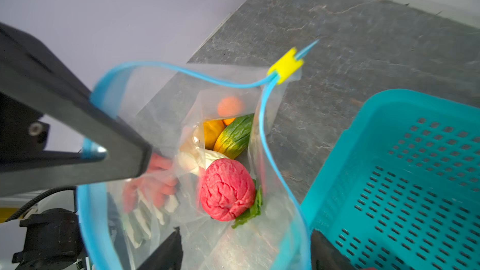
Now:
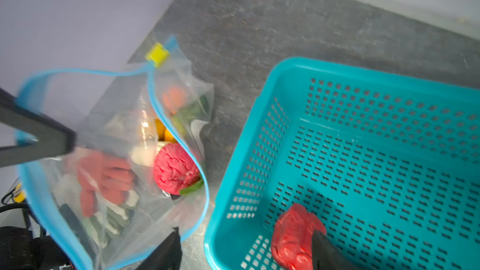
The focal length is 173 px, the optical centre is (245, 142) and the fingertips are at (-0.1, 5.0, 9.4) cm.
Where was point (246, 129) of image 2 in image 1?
[326, 166]
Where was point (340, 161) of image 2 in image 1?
[432, 223]
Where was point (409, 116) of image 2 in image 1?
out of view
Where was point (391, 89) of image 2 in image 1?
out of view
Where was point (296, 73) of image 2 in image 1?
[400, 109]
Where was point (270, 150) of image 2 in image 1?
[342, 191]
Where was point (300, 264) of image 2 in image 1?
out of view
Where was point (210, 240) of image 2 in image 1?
out of view
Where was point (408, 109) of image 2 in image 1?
out of view
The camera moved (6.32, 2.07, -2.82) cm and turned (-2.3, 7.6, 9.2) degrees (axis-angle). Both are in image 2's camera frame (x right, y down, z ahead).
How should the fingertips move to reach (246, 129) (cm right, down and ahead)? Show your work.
In image 1: (326, 166)
Lens distortion: small
Without the rotation = (326, 166) rotated by (2.3, -7.6, -9.2) degrees = (301, 147)
Shift in x = 301 - 246 = 55 px
Pixels from centre = 301 - 245 = 56 px
Depth = (focal length * move right - pixels from centre * move ahead) / shift = (173 * 6.32 - 56 * (-2.82)) / 55 = (1093.36 - (-157.92)) / 55 = 1251.28 / 55 = 22.8 cm
Right of the camera = (x - centre x) * depth / focal length = (246 - 245) * 22.8 / 173 = 0.1 cm
Down from the camera = (y - centre y) * depth / focal length = (129 - 142) * 22.8 / 173 = -1.7 cm
Offset = (right, down, depth) - fingertips = (0.1, -1.7, 22.8) - (-0.1, 5.0, 9.4) = (0.2, -6.7, 13.4) cm
Between the fingers? no
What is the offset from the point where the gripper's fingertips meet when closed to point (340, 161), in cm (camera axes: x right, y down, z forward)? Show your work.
In image 1: (432, 223)
Lens distortion: small
Without the rotation = (432, 223) rotated by (2.3, -7.6, -9.2) degrees = (394, 181)
Shift in x = 394 - 340 = 54 px
Pixels from centre = 394 - 245 = 149 px
Depth = (focal length * move right - pixels from centre * move ahead) / shift = (173 * 6.32 - 149 * (-2.82)) / 54 = (1093.36 - (-420.18)) / 54 = 1513.54 / 54 = 28.0 cm
Right of the camera ~ 15.3 cm
Down from the camera ~ 2.8 cm
Offset = (right, down, depth) - fingertips = (15.3, 2.8, 28.0) - (-0.1, 5.0, 9.4) = (15.4, -2.2, 18.6) cm
Between the fingers? no
